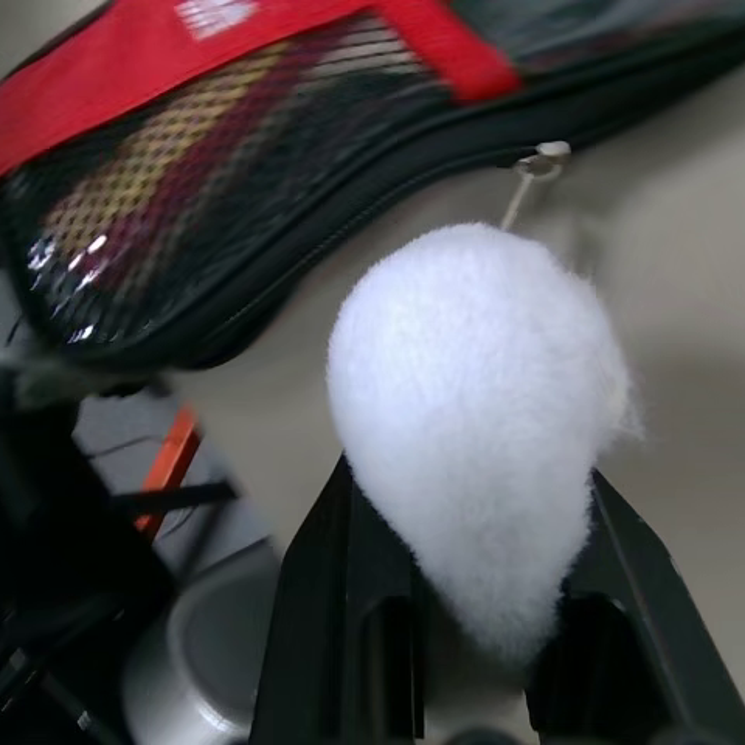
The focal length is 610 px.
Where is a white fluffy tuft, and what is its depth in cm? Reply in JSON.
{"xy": [478, 376], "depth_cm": 5.8}
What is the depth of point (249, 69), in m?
0.147
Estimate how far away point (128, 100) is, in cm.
16.0
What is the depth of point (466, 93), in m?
0.128
